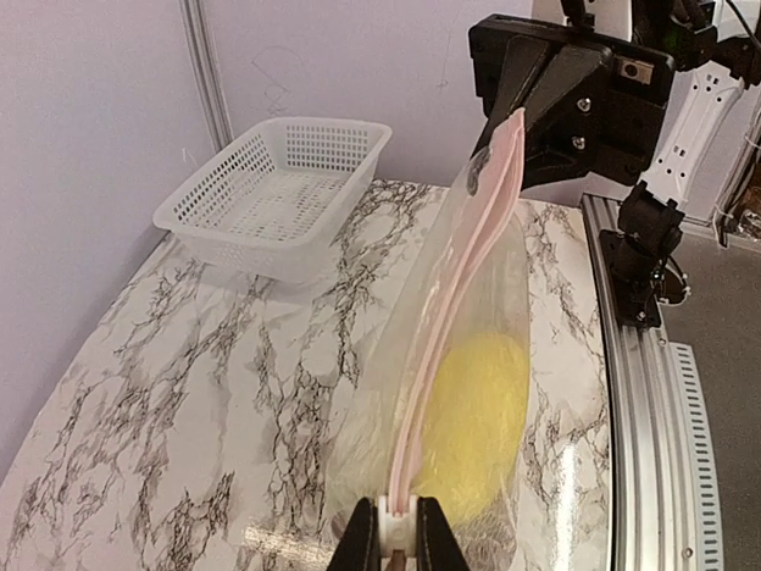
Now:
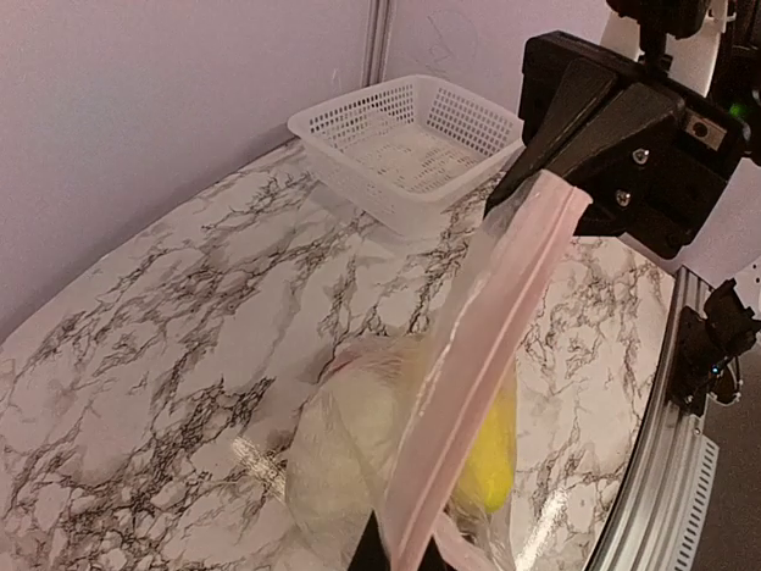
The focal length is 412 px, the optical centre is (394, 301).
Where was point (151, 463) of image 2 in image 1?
out of view
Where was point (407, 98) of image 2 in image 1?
[260, 148]
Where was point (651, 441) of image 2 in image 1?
[622, 371]
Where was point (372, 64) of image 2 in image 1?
[217, 128]
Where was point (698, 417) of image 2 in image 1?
[657, 328]
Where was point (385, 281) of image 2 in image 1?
[301, 334]
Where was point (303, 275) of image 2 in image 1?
[221, 361]
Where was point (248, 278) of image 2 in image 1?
[173, 385]
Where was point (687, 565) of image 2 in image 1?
[710, 469]
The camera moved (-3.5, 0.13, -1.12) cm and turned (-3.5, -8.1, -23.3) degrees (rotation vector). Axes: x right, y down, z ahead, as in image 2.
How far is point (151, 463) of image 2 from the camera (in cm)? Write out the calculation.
In image 1: out of view, so can't triangulate
Depth by eye ≈ 34.0 cm
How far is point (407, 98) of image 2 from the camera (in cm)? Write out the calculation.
In image 1: (260, 148)
Lens distortion: too large to triangulate
Depth by eye ≈ 71.6 cm
